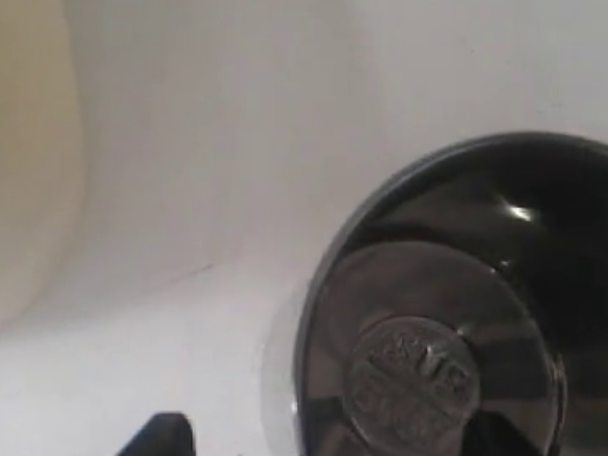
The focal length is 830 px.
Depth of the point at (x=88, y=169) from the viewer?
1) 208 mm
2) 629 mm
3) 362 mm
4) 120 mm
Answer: 1
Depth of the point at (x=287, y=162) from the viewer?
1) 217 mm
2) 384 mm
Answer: 1
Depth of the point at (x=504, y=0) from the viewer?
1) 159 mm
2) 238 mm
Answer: 2
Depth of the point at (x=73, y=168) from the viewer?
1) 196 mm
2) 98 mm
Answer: 1
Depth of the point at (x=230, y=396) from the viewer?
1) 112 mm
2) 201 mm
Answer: 2
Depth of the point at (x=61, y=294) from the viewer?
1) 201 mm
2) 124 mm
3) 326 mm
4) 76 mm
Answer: 1
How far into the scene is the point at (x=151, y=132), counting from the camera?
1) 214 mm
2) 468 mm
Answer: 1
